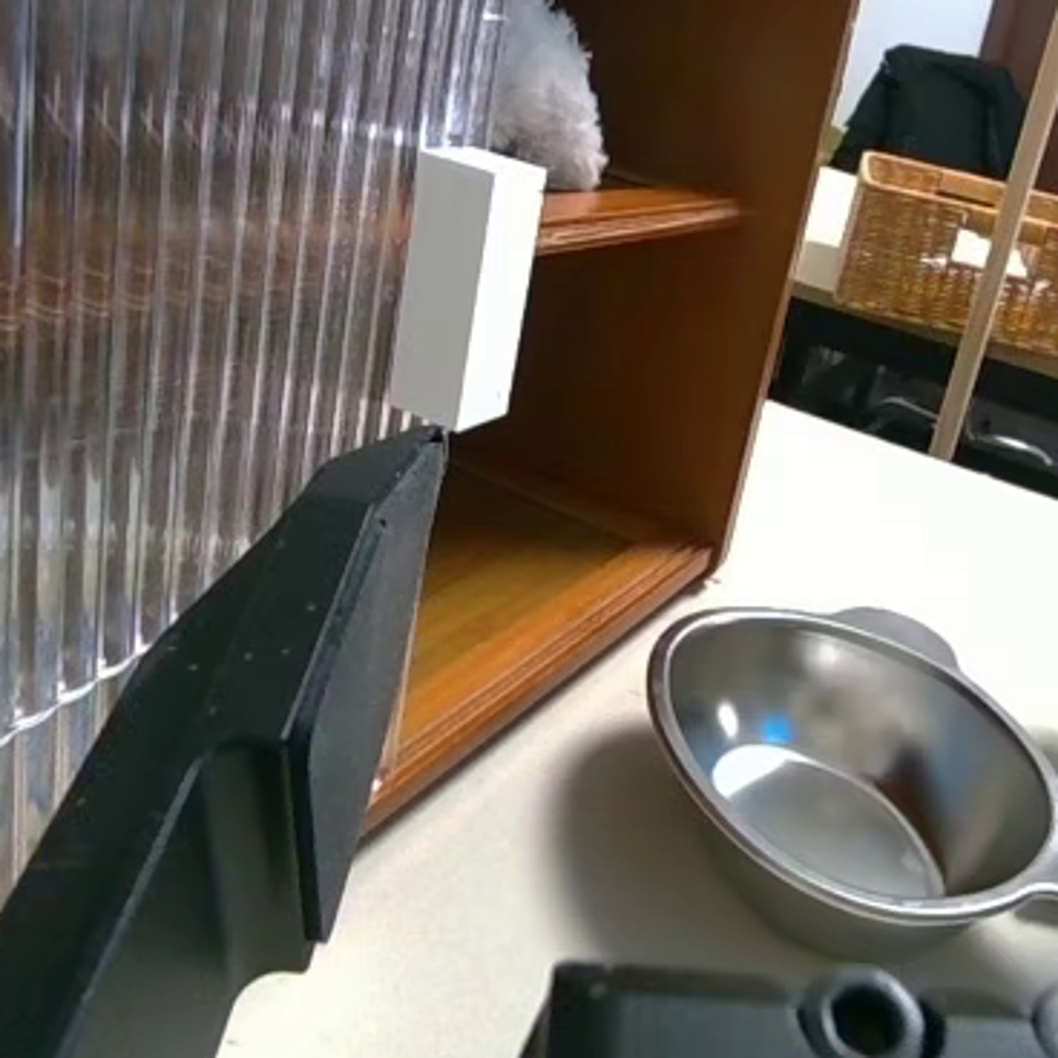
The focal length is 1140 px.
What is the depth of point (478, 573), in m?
0.45
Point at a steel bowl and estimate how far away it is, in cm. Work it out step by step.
Pixel: (886, 812)
Endpoints: (687, 618), (984, 915)
Apparent size = sqrt((984 - 687)^2 + (915 - 618)^2) = 420 px
Actual size ≈ 13.3 cm
Depth = focal length * actual size / apparent size = 1140 * 13.3 / 420 = 36.1 cm
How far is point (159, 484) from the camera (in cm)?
20.1
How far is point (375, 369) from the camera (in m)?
0.24
